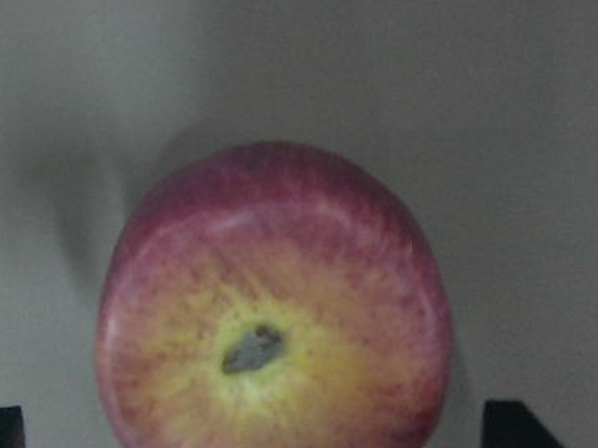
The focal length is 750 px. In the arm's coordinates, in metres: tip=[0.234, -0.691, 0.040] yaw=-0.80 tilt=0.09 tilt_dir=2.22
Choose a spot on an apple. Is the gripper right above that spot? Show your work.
Apple: pixel (275, 329)
Where the gripper would land: (248, 420)
Gap right in the image ≈ 0.006 m
Gap up in the image ≈ 0.021 m
Image right, in the arm's axes = (cos(yaw), sin(yaw)) = (cos(-0.80), sin(-0.80)) = (0.697, -0.717)
Image up, in the arm's axes = (-sin(yaw), cos(yaw)) = (0.717, 0.697)
Move = gap right · image right + gap up · image up = 0.006 · (0.697, -0.717) + 0.021 · (0.717, 0.697) = (0.019, 0.010) m
New position = tip + move = (0.234, -0.691) + (0.019, 0.010) = (0.253, -0.681) m
Length of the move = √(0.019² + 0.010²) = 0.021 m
Lined up (within 0.02 m)? 0.021 ≥ 0.02, so no
